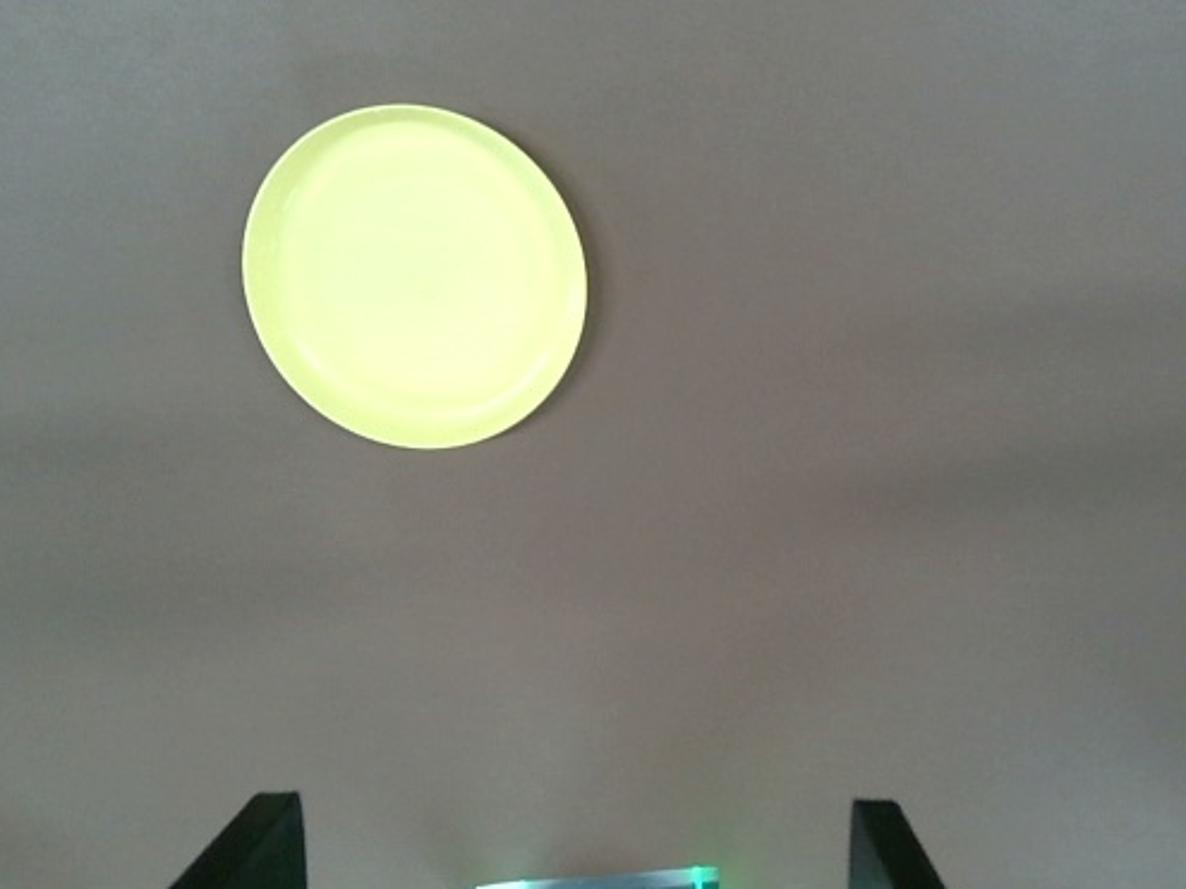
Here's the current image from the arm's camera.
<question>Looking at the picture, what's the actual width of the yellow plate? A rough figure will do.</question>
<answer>I'd say 182 mm.</answer>
